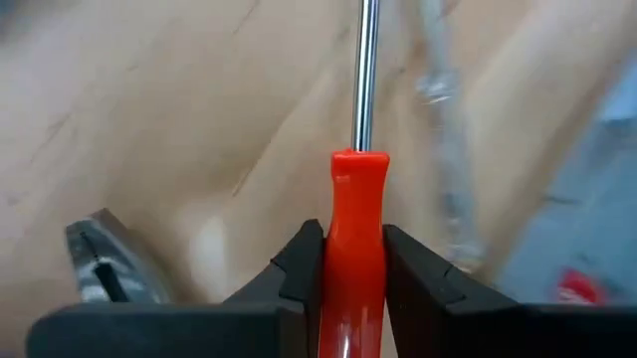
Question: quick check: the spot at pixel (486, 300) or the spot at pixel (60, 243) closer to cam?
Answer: The spot at pixel (486, 300).

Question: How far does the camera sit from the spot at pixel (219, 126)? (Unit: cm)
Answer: 10.7 cm.

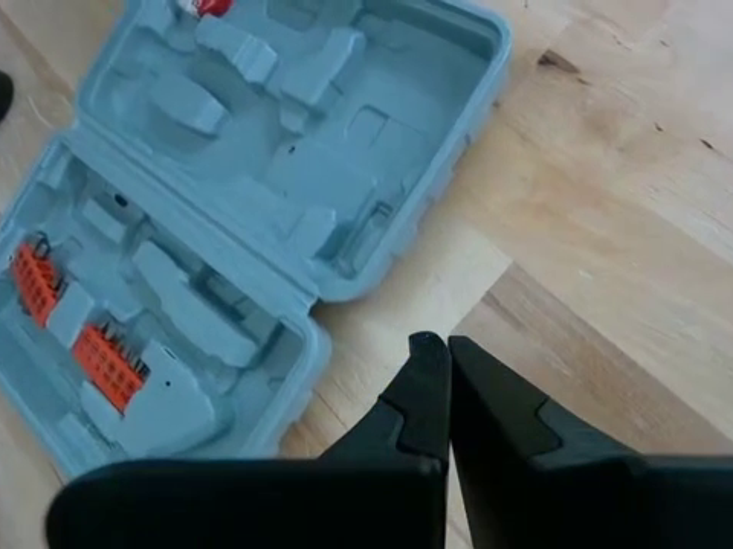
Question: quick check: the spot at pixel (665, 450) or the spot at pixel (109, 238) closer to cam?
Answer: The spot at pixel (665, 450).

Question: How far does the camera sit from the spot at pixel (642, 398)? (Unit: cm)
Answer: 15.6 cm.

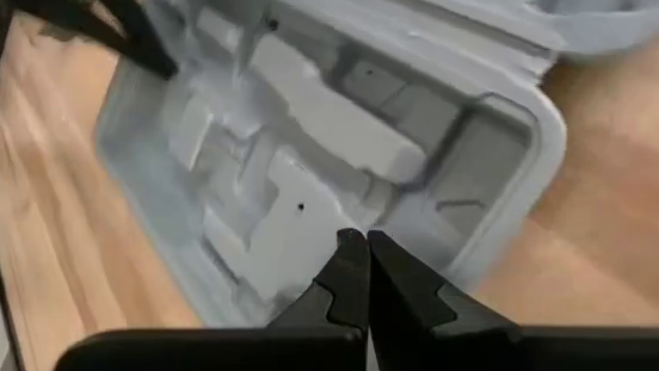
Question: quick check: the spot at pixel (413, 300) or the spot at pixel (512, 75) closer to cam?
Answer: The spot at pixel (413, 300).

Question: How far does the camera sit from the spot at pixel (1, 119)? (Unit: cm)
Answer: 39.2 cm.

